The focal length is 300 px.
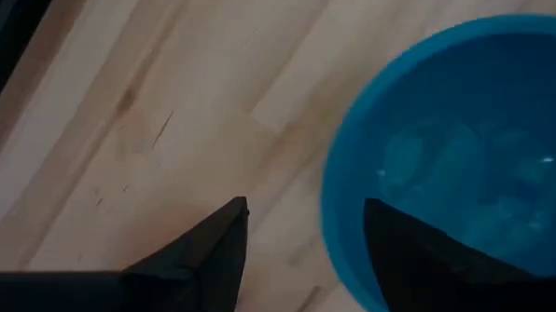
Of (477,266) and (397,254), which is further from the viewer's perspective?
(397,254)

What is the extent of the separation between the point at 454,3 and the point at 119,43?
0.671ft

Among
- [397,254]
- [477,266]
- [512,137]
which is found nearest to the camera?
[477,266]

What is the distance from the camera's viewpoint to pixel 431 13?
0.590 feet

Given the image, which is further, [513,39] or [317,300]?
[317,300]

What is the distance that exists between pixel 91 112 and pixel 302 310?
196mm

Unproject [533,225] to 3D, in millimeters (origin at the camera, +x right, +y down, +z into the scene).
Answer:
(155, 43, 178)

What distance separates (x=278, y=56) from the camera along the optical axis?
18.6 centimetres

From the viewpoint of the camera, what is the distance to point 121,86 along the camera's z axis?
0.626 ft

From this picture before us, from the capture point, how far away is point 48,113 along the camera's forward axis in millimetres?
194

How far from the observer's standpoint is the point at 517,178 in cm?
17.8

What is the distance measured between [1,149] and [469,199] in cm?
30.2

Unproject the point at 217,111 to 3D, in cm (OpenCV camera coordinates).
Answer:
(-3.8, -2.8, 19.2)

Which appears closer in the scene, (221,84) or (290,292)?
(221,84)

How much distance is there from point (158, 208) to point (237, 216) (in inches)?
5.38

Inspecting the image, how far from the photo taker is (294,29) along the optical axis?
18.3cm

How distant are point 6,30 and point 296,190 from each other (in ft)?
0.639

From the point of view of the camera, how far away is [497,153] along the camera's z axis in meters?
0.178

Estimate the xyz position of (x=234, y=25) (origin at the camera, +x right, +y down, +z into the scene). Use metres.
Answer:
(-0.026, -0.079, 0.183)

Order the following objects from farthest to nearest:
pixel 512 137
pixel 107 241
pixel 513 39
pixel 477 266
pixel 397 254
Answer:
pixel 107 241 > pixel 512 137 > pixel 513 39 > pixel 397 254 > pixel 477 266

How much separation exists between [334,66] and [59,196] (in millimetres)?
200

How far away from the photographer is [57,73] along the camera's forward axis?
0.190 metres

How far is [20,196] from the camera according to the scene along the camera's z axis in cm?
20.4
